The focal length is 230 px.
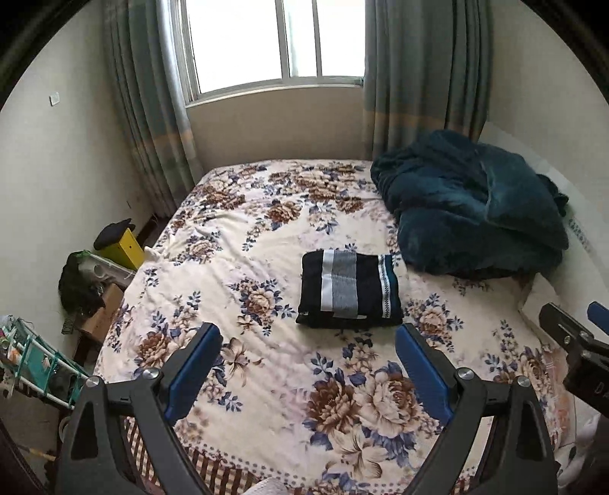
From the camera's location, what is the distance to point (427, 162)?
0.81 metres

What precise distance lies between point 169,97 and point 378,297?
1.67 metres

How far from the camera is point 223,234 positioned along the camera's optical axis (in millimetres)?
929

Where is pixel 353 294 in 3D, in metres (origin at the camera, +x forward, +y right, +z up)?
(0.614, 0.130, -0.099)

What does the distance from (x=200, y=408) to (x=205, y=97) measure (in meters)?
1.85

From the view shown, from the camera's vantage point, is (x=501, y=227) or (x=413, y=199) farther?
(x=413, y=199)

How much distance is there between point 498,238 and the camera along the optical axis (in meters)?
0.57

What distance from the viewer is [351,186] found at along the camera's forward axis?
1.11 meters

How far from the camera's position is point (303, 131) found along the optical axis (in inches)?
54.51

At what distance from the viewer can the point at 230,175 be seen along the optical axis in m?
1.32

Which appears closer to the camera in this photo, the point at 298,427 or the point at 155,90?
the point at 298,427

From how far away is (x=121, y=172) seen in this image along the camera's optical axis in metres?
1.38

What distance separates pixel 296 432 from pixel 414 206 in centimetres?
79.1

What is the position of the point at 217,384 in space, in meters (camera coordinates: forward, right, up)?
(0.501, -0.223, -0.321)

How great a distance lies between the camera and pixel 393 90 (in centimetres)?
103.0

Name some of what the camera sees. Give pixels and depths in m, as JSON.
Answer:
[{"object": "yellow box", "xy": [121, 247], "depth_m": 1.159}, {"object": "floral bedspread", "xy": [266, 381], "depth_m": 0.515}]

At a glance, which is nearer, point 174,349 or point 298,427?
point 298,427

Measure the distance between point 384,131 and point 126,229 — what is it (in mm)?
1753
